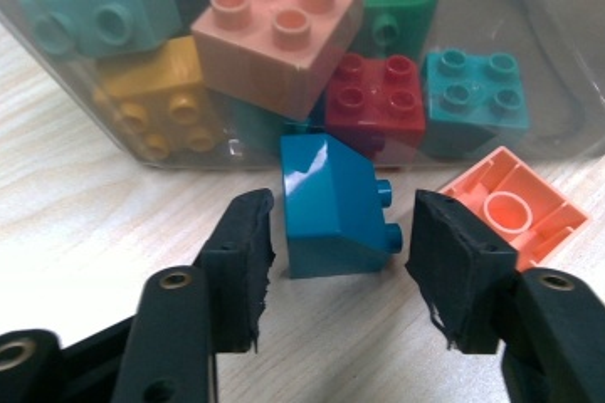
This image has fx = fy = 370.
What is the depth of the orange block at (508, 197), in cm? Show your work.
Real size: about 2.9 cm
Opposite edges: (476, 166), (557, 246)
Size in the image = sqrt((557 - 476)^2 + (246 - 166)^2) = 114 px
Distance from the camera = focal length * real size / size in the image = 370 * 2.9 / 114 = 9.4 cm
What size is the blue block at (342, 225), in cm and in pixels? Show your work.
Real size: about 4.1 cm
Opposite edges: (335, 137), (347, 275)
Size in the image = sqrt((347 - 335)^2 + (275 - 137)^2) = 139 px
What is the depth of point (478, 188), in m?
0.106
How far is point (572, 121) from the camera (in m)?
0.111
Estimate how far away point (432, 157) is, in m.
0.125
